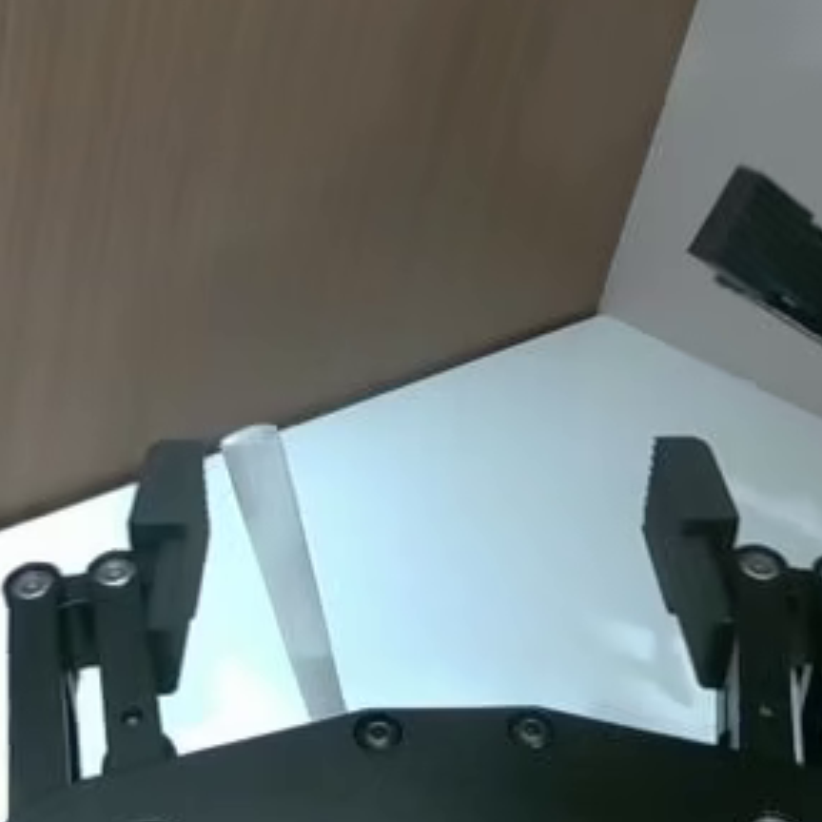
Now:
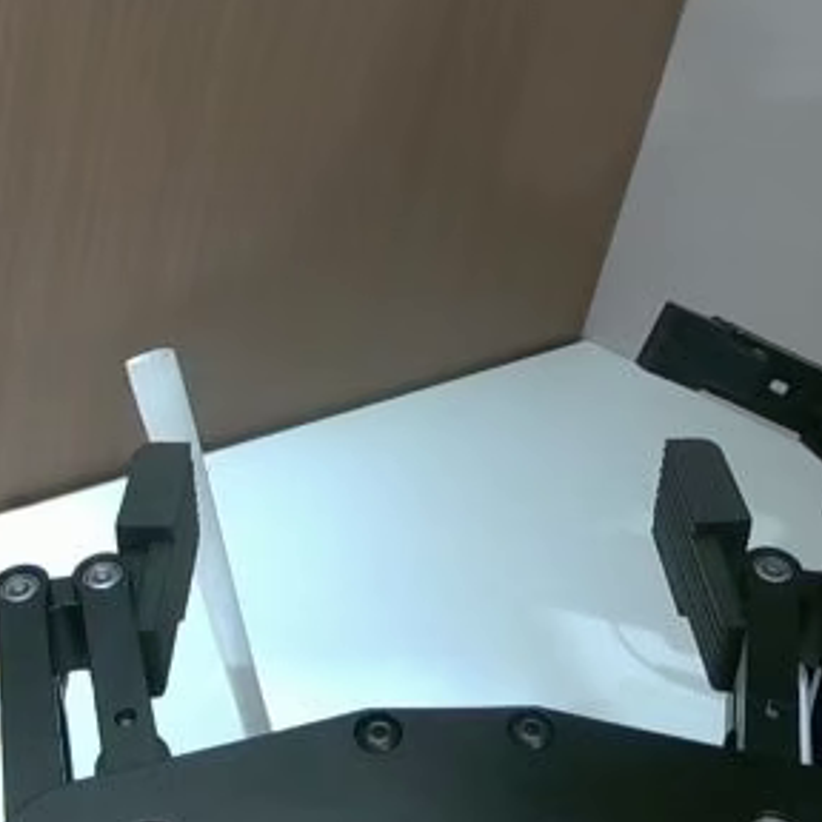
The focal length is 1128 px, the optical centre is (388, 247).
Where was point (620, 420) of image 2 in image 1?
[641, 401]
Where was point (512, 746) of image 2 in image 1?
on the gripper
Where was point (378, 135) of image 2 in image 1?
[402, 114]
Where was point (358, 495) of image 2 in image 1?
[383, 491]
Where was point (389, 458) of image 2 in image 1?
[412, 448]
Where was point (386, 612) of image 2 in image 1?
[423, 620]
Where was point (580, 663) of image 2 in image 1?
[624, 670]
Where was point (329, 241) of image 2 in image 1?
[351, 225]
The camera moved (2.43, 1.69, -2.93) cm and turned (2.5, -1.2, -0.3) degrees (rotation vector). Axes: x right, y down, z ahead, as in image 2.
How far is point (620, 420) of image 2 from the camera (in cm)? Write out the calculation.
Match in image 1: (641, 401)
Lens distortion: small
With the camera's turn undone = (641, 401) rotated by (-2.5, 1.2, 0.3) degrees = (667, 454)
Parallax in x = 667 - 620 = 47 px
Pixels from centre = 667 - 388 = 279 px
Depth = (focal length * move right - pixels from centre * move ahead) / parallax = (1128 * 2.43 - 279 * (-2.93)) / 47 = (2741.04 - (-817.47)) / 47 = 3558.51 / 47 = 75.7 cm
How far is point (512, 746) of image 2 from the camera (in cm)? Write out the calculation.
Match in image 1: it moves with the camera, so can't triangulate
Depth by eye ≈ 13.7 cm
